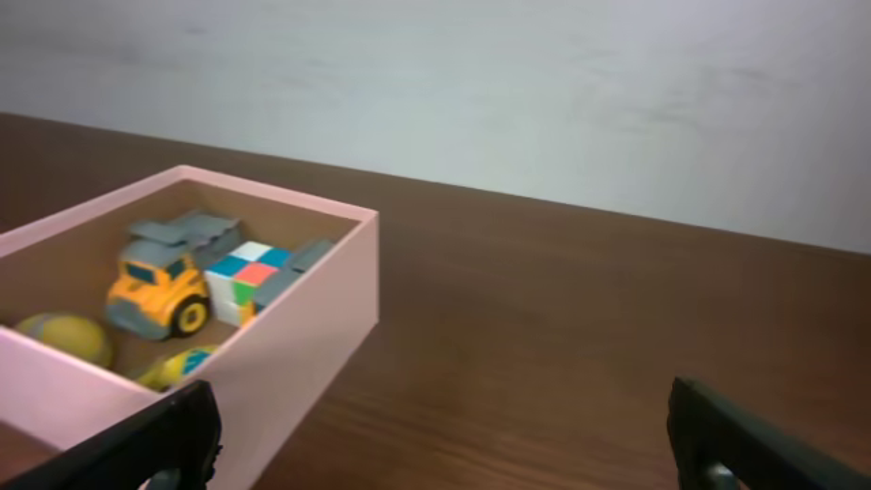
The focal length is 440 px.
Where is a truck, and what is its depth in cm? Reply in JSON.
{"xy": [158, 308], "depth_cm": 31.4}
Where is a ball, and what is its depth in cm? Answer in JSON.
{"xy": [68, 332], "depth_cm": 26.8}
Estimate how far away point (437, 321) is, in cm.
38.1
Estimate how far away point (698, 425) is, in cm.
8.3
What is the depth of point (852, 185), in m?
0.514
